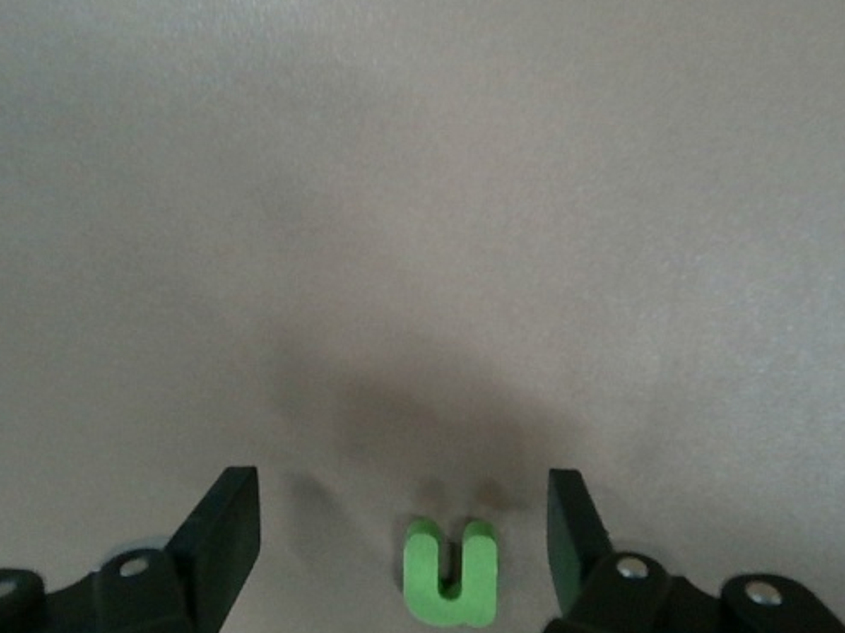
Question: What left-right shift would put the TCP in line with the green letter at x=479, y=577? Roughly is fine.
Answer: 2 centimeters to the right

